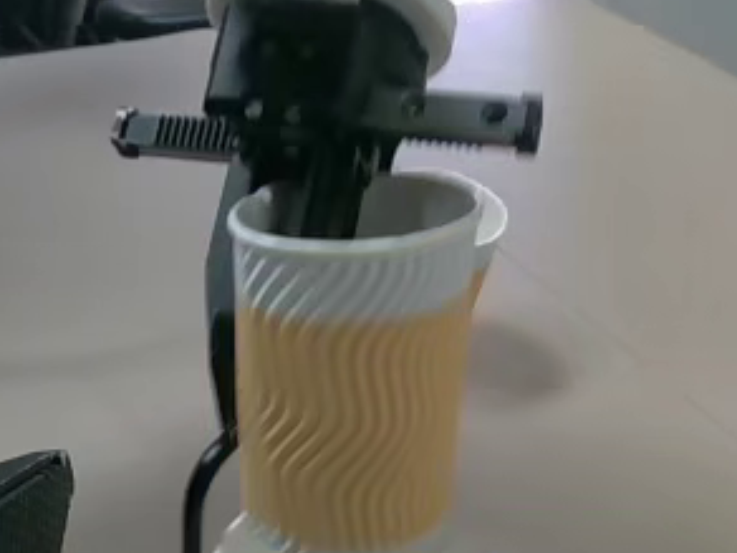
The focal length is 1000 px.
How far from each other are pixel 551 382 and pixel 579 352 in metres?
0.033

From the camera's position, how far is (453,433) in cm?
25.3

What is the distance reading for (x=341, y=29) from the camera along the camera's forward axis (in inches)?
9.56

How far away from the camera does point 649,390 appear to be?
516 millimetres

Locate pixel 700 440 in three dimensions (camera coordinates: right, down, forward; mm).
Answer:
(161, 80, 488)

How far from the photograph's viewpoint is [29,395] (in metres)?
0.457

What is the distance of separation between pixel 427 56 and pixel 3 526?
0.210m

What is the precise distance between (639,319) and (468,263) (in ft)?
1.184

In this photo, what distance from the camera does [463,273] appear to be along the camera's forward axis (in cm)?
22.9

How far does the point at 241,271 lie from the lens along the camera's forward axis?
22.7 centimetres

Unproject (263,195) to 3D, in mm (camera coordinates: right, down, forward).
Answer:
(-28, -21, 264)

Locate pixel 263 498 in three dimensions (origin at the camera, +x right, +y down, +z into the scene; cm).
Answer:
(-2.7, 5.7, 24.8)

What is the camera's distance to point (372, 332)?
22.1cm

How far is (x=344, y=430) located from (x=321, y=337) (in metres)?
0.026

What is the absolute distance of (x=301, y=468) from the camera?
0.785 feet

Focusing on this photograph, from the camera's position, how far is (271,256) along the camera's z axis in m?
0.217
